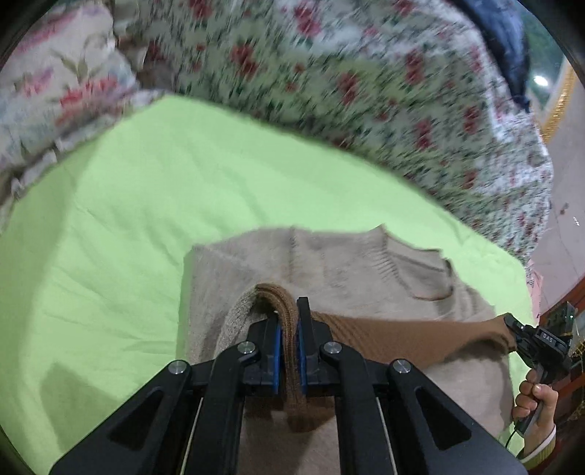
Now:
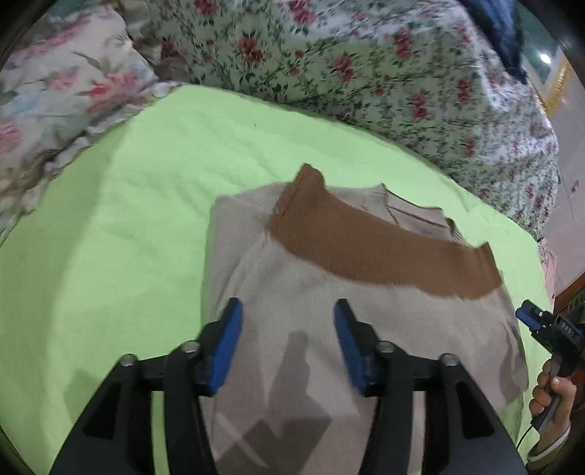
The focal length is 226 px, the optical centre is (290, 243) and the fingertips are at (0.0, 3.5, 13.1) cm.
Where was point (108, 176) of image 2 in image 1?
[72, 205]
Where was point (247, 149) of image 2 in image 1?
[231, 181]
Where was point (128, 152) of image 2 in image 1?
[96, 176]
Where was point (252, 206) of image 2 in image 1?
[233, 260]
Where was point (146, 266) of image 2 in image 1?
[113, 323]
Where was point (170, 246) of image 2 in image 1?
[138, 302]
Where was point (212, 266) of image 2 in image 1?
[187, 332]
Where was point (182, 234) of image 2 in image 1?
[151, 287]
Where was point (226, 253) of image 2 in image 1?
[204, 318]
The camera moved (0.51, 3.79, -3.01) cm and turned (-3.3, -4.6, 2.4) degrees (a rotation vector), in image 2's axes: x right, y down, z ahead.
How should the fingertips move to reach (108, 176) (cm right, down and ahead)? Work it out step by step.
Match in image 1: (72, 205)
Lens distortion: too large to triangulate
Depth by eye ~ 17.9 cm
Right of the camera ~ -20.0 cm
Down from the camera ~ -7.3 cm
From the fingertips = (right, down, depth) - fingertips = (-20.0, -7.3, 17.9) - (0.0, 3.5, 13.1) = (-20.0, -10.8, 4.8) cm
If I closed now, would that point be between the fingertips? no
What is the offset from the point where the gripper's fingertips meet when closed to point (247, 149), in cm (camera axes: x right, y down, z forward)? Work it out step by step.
Match in image 1: (231, 181)
Lens distortion: too large to triangulate
Depth by eye ~ 25.2 cm
Right of the camera ~ -5.2 cm
Down from the camera ~ -11.4 cm
From the fingertips = (right, down, depth) - fingertips = (-5.2, -11.4, 25.2) - (0.0, 3.5, 13.1) = (-5.2, -14.9, 12.1) cm
If I closed now, would that point be between the fingertips? no
